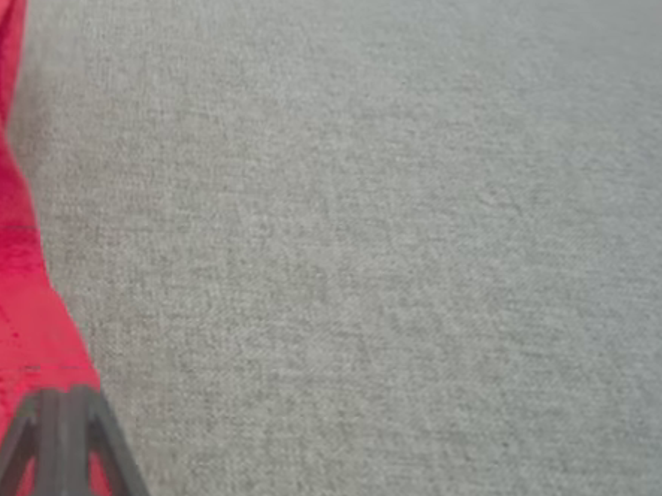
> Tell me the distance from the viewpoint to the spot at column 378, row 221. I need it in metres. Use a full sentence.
Along the camera's viewing axis, the spot at column 378, row 221 is 0.179 metres out.
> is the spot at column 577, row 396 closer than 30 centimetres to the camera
Yes
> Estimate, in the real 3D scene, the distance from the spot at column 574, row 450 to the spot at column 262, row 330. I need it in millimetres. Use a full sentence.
In the real scene, the spot at column 574, row 450 and the spot at column 262, row 330 are separated by 59 millimetres, point to point.
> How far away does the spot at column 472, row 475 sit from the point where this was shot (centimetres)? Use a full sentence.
Relative to the camera, the spot at column 472, row 475 sits at a depth of 13.2 centimetres.
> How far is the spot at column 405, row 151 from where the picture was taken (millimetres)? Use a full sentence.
The spot at column 405, row 151 sits 205 millimetres from the camera.
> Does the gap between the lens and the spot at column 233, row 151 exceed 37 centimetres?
No
